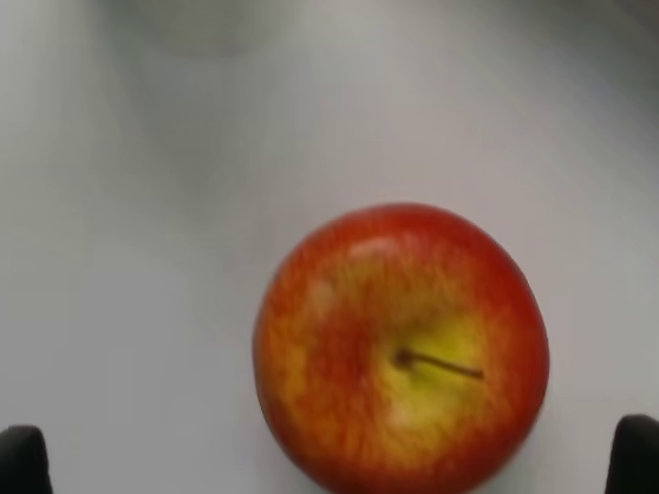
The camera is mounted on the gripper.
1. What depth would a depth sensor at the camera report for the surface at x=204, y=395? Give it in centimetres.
About 24.2 cm.
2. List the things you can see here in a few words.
Apple, two dark gripper tips, blurry pale object at the top
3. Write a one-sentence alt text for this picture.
A red and yellow apple with a dark stem sits on a pale surface between the tips of a gripper.
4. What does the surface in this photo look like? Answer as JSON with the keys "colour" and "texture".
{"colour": "pale grey-white", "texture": "smooth and plain"}
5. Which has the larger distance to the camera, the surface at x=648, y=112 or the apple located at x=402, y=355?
The surface at x=648, y=112.
